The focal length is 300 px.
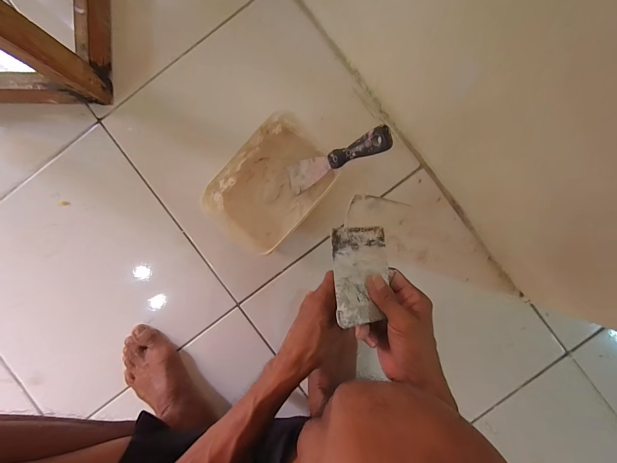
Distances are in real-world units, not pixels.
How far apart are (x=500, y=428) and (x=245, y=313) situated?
1.552ft

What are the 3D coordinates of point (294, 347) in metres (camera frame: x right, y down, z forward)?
(-0.016, 0.133, 0.340)

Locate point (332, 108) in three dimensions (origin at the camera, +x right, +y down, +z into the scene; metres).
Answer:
(0.042, -0.213, 0.509)

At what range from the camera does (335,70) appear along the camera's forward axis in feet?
1.658

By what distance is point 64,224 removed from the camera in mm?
522

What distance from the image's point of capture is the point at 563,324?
49.4 centimetres

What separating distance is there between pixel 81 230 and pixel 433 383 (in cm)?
60.1

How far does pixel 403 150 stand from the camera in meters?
0.505

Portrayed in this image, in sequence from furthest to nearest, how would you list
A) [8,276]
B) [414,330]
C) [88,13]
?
1. [8,276]
2. [88,13]
3. [414,330]

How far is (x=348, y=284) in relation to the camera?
32.0cm

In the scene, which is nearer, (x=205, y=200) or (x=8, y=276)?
(x=205, y=200)

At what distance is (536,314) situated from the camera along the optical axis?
50.3 cm

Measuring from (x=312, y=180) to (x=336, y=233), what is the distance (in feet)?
0.528

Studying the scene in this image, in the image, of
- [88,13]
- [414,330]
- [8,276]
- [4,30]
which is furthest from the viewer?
[8,276]

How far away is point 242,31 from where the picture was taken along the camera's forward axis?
1.678 ft

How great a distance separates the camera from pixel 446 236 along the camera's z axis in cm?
50.0

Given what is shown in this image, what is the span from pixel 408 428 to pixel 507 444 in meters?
0.552

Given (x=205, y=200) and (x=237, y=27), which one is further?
(x=237, y=27)

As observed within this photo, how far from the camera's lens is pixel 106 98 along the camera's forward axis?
0.501 metres

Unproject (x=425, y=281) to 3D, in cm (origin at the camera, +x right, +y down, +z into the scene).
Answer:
(19.8, 8.5, 50.2)

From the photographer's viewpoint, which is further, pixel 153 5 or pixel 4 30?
pixel 153 5

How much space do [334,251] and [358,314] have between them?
0.073 meters

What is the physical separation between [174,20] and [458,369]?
0.769 meters
